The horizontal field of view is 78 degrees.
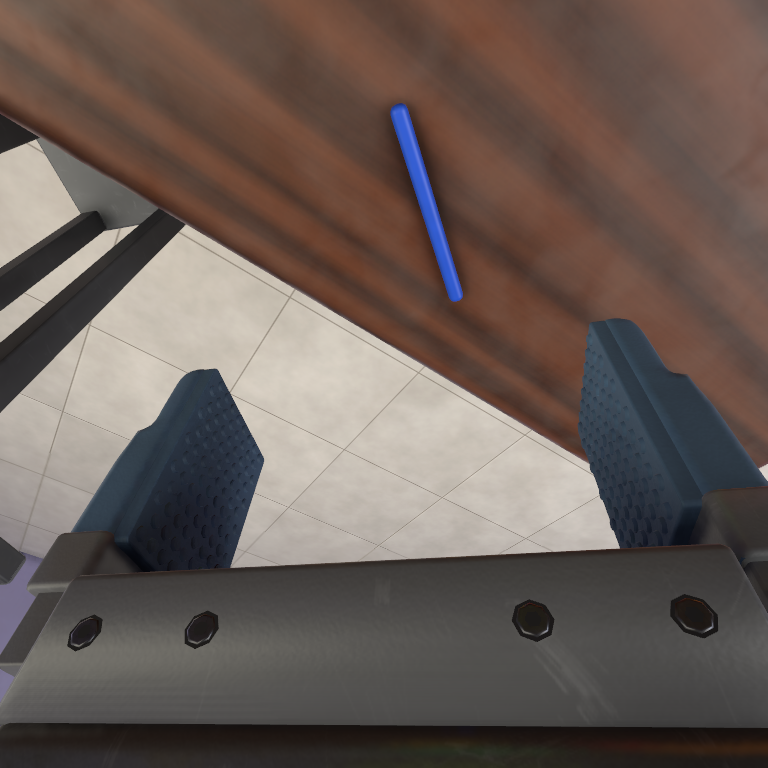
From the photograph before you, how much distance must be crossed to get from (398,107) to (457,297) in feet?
0.408

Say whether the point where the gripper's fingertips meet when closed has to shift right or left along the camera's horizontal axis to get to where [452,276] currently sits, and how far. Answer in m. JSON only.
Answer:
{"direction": "right", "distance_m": 0.041}

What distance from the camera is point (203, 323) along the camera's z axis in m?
1.302

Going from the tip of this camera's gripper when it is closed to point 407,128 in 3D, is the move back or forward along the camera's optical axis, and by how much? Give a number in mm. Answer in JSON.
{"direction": "forward", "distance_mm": 135}

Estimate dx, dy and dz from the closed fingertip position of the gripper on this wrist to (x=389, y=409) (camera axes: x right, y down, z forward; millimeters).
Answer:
(12, 75, 1337)

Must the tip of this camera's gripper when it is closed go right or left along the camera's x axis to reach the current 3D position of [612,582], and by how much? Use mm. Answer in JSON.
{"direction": "right", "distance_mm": 23}

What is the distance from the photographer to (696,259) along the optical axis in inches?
12.33

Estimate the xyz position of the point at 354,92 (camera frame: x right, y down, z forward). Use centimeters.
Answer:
(-1.6, -16.2, 26.4)

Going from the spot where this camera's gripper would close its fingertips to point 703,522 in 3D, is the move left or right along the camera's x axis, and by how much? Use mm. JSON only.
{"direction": "right", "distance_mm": 43}

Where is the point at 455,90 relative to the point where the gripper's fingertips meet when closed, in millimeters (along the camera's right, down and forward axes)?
(34, -166, 129)

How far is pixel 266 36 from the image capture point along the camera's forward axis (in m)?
0.250

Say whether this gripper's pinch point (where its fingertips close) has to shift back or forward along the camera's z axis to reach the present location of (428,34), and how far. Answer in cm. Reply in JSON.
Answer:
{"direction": "forward", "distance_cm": 11.4}

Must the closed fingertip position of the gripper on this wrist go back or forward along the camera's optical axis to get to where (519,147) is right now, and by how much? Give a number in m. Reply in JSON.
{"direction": "forward", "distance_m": 0.145}

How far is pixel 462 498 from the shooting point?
173.3 centimetres

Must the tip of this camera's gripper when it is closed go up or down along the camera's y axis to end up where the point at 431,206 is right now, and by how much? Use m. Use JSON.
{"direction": "up", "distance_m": 0.114}

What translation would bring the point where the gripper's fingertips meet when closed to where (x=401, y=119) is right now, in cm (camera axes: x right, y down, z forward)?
(0.4, -15.1, 13.2)

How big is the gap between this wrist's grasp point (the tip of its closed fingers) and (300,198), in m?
0.220

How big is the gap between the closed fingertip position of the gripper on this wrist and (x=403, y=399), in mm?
1308
